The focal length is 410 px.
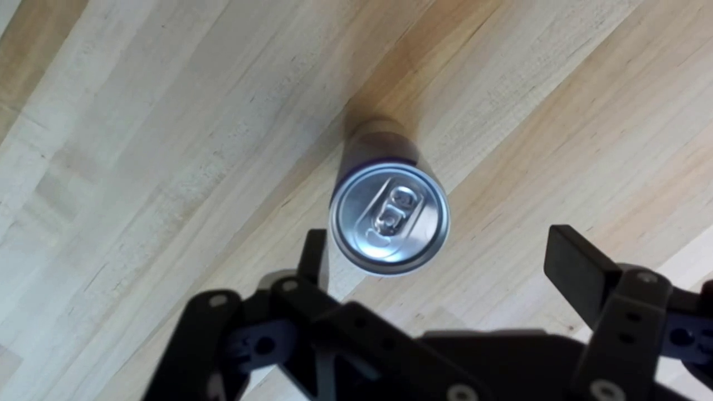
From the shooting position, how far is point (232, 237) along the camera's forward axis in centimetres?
31.9

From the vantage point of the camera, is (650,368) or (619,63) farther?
(619,63)

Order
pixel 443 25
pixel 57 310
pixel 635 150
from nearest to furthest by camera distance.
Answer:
pixel 443 25 → pixel 635 150 → pixel 57 310

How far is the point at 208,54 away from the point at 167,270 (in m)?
0.171

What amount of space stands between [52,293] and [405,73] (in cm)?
33.4

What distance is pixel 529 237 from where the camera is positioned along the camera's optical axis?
318 mm

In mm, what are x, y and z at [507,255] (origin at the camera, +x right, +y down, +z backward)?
(117, 43, -323)

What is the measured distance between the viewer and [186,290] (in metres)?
0.335

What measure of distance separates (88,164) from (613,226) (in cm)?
39.7

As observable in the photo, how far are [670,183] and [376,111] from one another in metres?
0.225

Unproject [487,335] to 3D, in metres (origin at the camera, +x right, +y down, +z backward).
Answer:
(0.031, 0.032, -0.099)

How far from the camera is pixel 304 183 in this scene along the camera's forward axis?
30.5cm

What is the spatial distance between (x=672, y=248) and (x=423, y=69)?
0.240m

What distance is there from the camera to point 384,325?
0.092 metres

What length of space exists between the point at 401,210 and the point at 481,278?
0.613 ft

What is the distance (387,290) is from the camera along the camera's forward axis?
1.093ft

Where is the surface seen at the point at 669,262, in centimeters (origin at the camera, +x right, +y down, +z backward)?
(24.5, 4.8, -32.3)

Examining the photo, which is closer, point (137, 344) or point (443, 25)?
point (443, 25)

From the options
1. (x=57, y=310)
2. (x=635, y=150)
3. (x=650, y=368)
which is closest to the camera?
(x=650, y=368)

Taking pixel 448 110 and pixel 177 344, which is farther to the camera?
pixel 448 110

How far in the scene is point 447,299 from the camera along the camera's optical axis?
0.335 metres

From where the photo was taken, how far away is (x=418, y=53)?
276 mm

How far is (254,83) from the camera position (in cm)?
28.2
